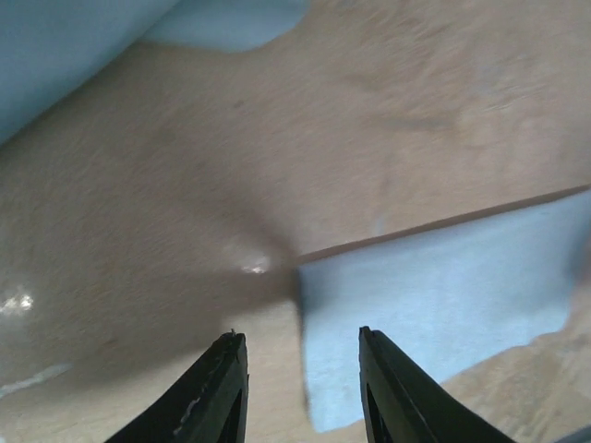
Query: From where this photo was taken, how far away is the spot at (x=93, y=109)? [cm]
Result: Roughly 7.5cm
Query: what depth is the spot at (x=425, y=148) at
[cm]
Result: Roughly 11.3cm
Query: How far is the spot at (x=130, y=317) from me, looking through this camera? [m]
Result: Roughly 0.091m
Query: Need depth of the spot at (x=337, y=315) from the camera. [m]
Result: Roughly 0.118m
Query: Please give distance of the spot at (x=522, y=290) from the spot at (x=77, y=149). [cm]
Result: Roughly 17.4cm
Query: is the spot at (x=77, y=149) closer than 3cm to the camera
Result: No
